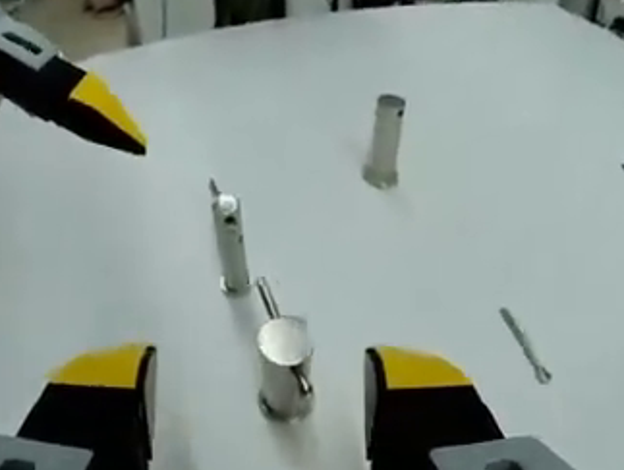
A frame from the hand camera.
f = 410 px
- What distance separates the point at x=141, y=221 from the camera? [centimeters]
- About 26.4 cm
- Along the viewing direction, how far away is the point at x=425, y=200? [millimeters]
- About 287 mm
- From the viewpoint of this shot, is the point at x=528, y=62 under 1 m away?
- Yes
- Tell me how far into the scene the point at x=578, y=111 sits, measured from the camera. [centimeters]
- About 39.7 cm
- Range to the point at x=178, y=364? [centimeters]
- About 19.5 cm
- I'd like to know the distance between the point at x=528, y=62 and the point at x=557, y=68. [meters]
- About 0.052 m
